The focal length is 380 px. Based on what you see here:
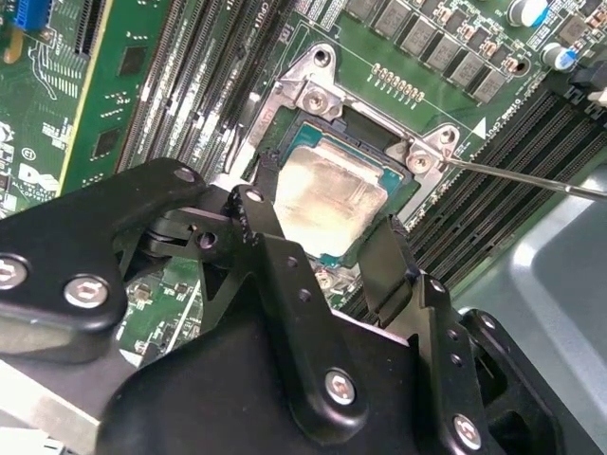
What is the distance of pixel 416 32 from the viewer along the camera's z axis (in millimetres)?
120

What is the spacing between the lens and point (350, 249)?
16.9 centimetres

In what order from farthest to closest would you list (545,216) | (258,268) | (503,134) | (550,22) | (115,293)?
1. (545,216)
2. (503,134)
3. (550,22)
4. (258,268)
5. (115,293)

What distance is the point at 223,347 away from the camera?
66 mm

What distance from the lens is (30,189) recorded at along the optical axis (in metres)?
0.16

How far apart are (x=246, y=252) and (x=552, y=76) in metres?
0.12

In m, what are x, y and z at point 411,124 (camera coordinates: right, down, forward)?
(0.041, -0.038, 0.140)

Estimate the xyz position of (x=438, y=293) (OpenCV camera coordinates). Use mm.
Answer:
(42, 21, 116)

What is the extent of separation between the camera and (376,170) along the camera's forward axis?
14.4cm

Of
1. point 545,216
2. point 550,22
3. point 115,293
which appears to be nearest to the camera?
point 115,293

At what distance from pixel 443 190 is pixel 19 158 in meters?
0.17

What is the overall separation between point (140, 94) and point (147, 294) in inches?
4.06

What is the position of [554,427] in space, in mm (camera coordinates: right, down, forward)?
(56, 45, 82)

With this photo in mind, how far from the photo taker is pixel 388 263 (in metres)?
0.13

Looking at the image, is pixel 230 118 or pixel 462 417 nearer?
pixel 462 417

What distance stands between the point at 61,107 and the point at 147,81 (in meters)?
0.04

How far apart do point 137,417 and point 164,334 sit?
16.9 cm

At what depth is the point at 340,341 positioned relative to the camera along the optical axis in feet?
0.23

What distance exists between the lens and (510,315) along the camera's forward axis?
0.529 ft

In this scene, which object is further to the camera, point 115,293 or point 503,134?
point 503,134

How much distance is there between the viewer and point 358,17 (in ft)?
0.39

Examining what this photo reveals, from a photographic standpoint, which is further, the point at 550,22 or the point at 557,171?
the point at 557,171
